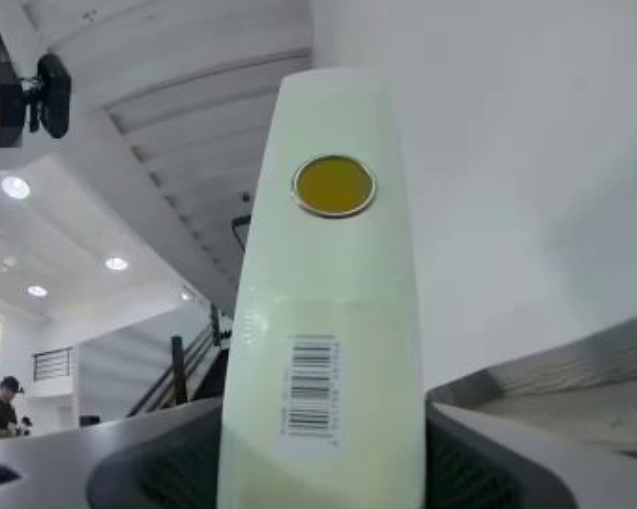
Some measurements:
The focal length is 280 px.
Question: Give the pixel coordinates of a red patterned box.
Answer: Red patterned box not found

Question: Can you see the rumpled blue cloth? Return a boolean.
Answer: False

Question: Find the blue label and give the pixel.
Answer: Not in frame

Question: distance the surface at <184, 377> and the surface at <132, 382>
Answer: 1.32 metres

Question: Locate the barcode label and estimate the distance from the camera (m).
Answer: <313, 388>, 0.08 metres

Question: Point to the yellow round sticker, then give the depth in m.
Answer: <334, 186>, 0.10 metres

